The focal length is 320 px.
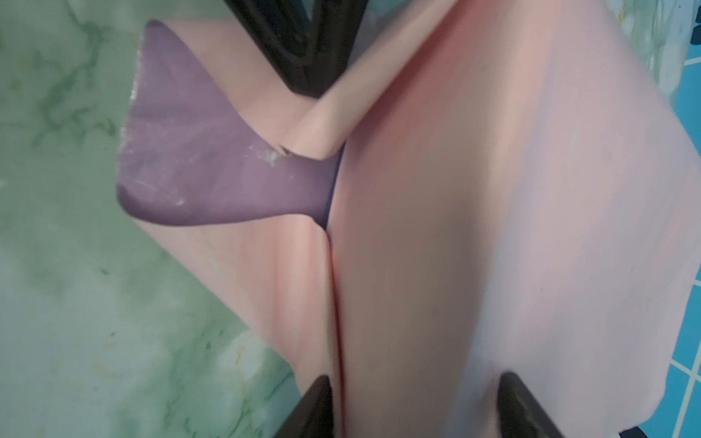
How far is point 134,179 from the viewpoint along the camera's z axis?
0.106m

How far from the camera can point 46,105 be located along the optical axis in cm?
9.5

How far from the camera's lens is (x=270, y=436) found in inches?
5.69

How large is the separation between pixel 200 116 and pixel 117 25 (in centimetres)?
2.6

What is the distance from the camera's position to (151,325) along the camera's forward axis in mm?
116

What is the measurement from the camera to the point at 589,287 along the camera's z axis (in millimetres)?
101

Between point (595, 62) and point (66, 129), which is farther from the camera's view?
point (66, 129)

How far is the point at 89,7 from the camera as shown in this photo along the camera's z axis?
0.094 metres

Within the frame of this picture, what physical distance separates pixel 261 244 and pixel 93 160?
4.8cm

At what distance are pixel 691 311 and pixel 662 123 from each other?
0.347 metres

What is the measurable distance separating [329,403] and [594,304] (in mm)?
100

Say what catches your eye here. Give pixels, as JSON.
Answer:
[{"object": "paper", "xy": [474, 230]}]

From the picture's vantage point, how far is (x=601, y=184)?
0.088 m

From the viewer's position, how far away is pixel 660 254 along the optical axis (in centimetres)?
12.6

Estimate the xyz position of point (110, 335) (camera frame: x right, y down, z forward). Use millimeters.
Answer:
(-70, 33, 113)

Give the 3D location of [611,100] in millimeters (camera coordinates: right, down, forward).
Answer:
(76, -33, 79)

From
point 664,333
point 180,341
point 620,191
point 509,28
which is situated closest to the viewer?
point 509,28

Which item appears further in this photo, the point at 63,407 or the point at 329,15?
the point at 63,407
